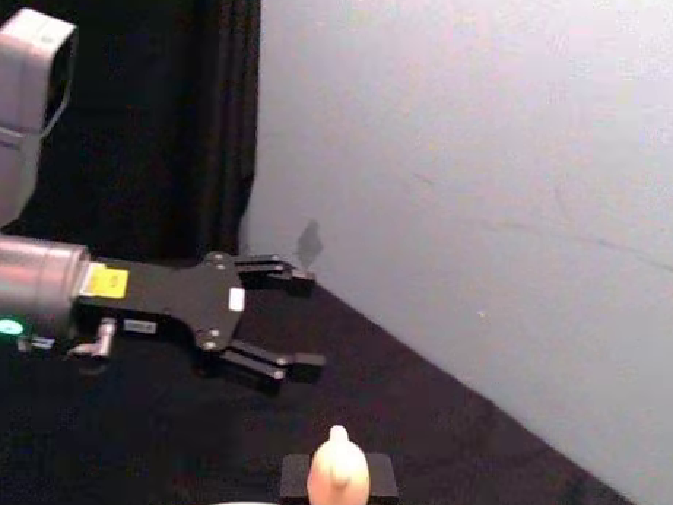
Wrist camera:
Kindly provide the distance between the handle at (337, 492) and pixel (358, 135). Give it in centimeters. 62.1
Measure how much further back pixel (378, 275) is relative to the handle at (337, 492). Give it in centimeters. 56.2
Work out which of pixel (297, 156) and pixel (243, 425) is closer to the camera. pixel (243, 425)
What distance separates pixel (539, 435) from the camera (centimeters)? 50.4
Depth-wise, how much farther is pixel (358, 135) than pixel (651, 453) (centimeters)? 29.9
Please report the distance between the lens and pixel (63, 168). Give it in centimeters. 87.7
